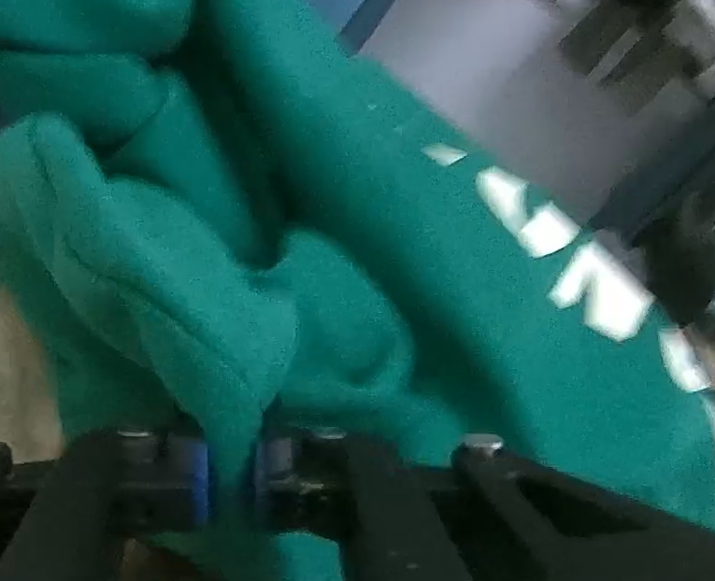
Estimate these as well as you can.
The camera's distance to the point at (654,158) comes out to 7.7 ft.
The point at (683,120) is at a depth of 7.4 ft.
The estimated depth of the point at (522,143) from the camera is 7.7 ft.
The depth of the point at (714,37) is 4.7 ft.
The direct distance between the point at (654,158) and the point at (445,25) works out to 3.0 ft.
Looking through the camera, the point at (488,29) is about 7.0 ft away.
Between the point at (428,553) and the point at (445,25), the more distant from the lens is the point at (445,25).
